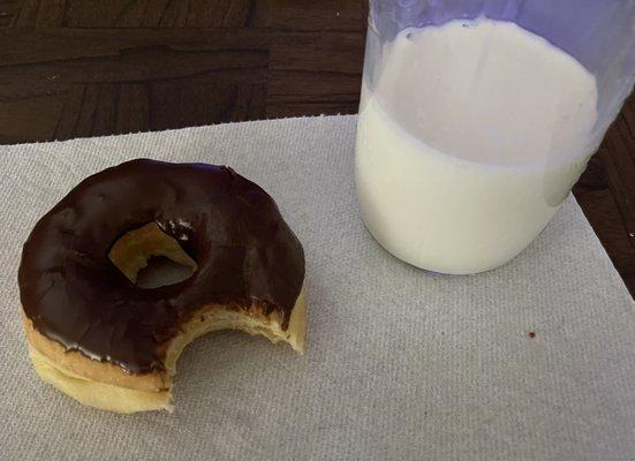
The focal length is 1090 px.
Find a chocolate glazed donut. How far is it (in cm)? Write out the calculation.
Position in the image: (166, 316)
Opposite edges: (25, 323), (288, 228)
Apparent size = sqrt((288 - 25)^2 + (323 - 228)^2) = 280 px
Real size ≈ 8.7 cm
Depth = focal length * real size / apparent size = 1090 * 8.7 / 280 = 33.9 cm
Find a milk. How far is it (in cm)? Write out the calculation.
Position in the image: (469, 142)
Opposite edges: (398, 255), (536, 36)
Apparent size = sqrt((536 - 398)^2 + (255 - 36)^2) = 259 px
Real size ≈ 8.2 cm
Depth = focal length * real size / apparent size = 1090 * 8.2 / 259 = 34.5 cm
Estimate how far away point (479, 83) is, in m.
0.341
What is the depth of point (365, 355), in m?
0.354
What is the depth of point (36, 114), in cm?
41.5
